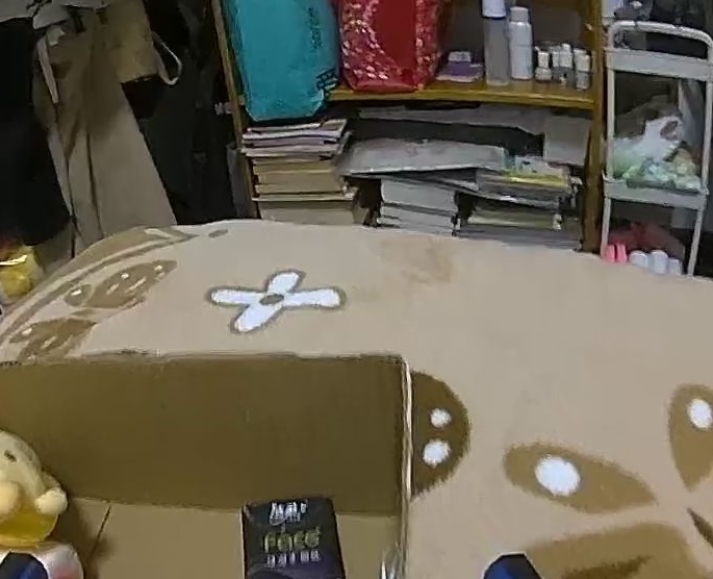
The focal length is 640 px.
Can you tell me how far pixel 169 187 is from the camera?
1274mm

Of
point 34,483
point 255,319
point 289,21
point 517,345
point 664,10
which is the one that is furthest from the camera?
point 289,21

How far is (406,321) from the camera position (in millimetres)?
488

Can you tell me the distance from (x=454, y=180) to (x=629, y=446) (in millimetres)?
913

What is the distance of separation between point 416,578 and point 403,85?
0.991 m

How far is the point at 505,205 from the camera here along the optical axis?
4.053ft

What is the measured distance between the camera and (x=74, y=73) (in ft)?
3.516

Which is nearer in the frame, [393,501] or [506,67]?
[393,501]

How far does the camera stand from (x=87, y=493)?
0.341 metres

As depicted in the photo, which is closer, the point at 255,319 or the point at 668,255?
the point at 255,319

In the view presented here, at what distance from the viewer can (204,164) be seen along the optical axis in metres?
1.303

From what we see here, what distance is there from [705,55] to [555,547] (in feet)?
3.087

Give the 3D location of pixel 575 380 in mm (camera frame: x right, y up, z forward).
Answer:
(151, -58, 421)

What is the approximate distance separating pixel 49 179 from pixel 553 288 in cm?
97.7

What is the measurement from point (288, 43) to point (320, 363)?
94.2 centimetres

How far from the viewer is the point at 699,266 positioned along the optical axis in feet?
4.175

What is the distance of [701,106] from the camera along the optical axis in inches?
38.84

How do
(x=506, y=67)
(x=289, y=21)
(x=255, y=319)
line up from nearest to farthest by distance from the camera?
(x=255, y=319)
(x=289, y=21)
(x=506, y=67)

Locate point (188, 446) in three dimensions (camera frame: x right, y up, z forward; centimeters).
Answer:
(-8.4, -7.8, 30.7)

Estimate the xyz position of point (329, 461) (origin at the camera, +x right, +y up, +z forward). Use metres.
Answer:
(-0.013, -0.084, 0.305)

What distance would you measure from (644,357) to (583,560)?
0.195 meters

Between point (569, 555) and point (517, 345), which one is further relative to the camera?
point (517, 345)

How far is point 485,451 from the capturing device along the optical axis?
368 mm
